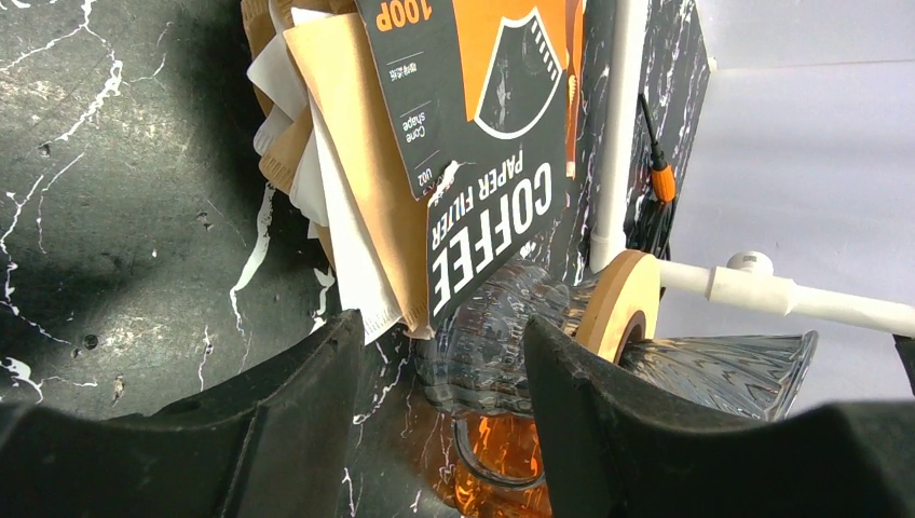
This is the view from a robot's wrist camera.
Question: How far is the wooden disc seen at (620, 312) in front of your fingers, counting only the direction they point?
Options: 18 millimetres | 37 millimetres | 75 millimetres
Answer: 37 millimetres

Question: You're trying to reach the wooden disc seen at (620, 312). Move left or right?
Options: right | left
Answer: right

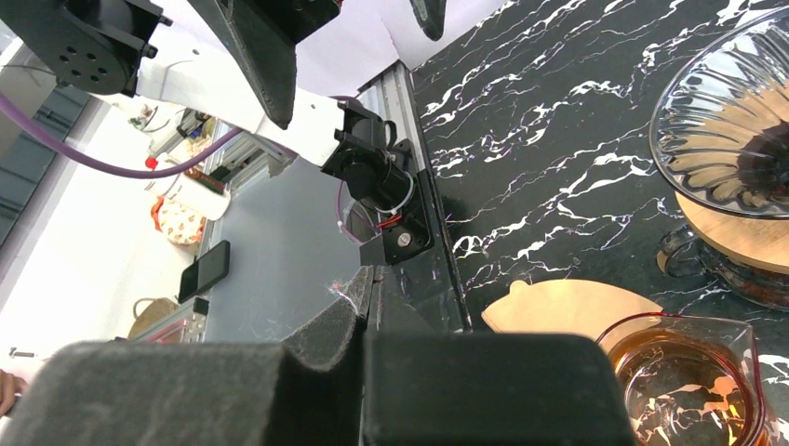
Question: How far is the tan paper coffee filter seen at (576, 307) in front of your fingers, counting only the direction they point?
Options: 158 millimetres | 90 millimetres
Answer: 90 millimetres

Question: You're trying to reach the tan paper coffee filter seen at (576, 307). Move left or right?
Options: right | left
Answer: right

